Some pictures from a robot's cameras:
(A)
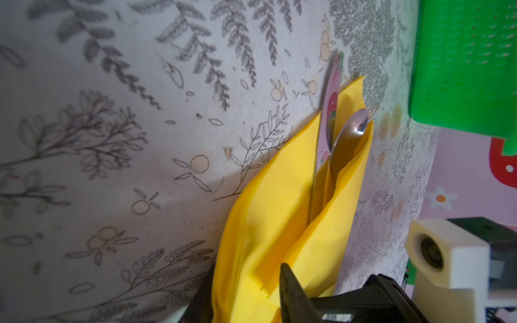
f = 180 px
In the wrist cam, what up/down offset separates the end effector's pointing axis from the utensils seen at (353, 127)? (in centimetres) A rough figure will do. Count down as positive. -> -5
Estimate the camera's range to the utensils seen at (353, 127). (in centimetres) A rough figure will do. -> 14
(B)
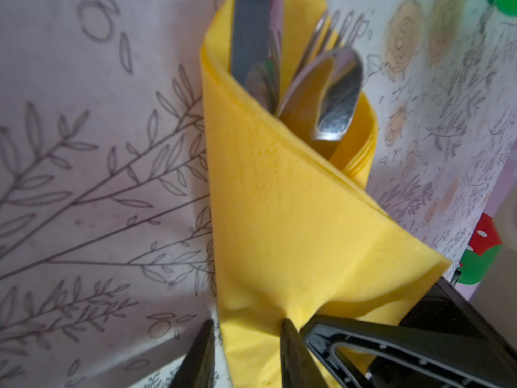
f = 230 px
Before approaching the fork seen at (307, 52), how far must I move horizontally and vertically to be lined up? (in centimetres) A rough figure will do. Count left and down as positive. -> [-2, -9]
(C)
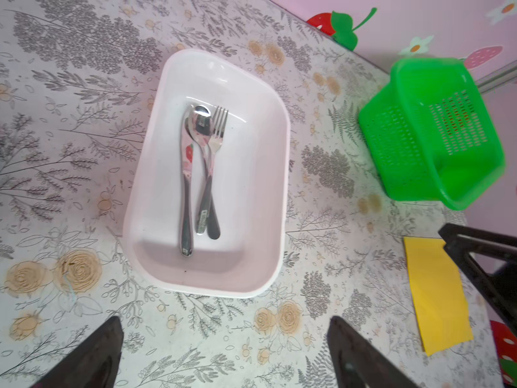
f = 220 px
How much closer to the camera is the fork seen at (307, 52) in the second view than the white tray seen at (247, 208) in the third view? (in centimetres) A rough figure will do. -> 23
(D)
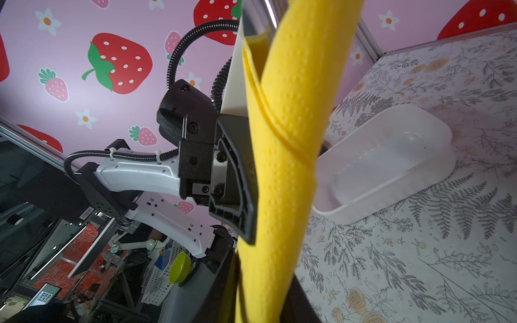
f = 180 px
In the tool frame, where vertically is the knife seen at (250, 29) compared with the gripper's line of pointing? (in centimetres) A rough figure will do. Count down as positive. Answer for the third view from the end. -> -10
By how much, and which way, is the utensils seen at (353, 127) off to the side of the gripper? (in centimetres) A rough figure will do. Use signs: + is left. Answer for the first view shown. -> -8
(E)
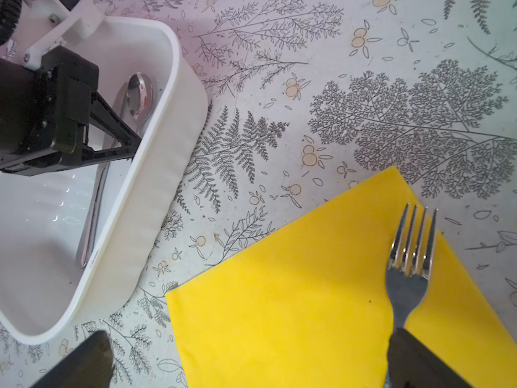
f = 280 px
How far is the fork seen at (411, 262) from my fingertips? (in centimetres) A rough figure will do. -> 13
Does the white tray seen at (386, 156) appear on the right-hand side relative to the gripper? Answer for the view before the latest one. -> Yes
